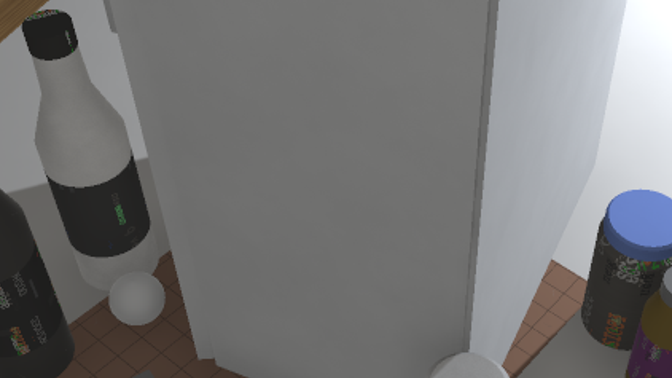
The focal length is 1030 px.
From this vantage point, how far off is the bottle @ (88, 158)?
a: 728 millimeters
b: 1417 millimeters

a: 728 millimeters

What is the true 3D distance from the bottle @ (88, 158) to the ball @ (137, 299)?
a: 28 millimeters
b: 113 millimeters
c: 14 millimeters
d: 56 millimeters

b: 113 millimeters

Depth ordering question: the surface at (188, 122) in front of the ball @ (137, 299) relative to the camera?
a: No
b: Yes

b: Yes

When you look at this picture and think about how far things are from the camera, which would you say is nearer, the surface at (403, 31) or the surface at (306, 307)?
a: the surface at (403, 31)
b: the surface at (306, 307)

a: the surface at (403, 31)

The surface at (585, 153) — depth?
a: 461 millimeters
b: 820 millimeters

b: 820 millimeters

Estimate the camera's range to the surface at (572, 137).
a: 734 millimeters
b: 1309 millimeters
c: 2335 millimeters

a: 734 millimeters

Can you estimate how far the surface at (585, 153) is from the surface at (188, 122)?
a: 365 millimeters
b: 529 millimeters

a: 365 millimeters

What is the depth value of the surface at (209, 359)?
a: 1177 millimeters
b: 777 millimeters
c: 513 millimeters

b: 777 millimeters

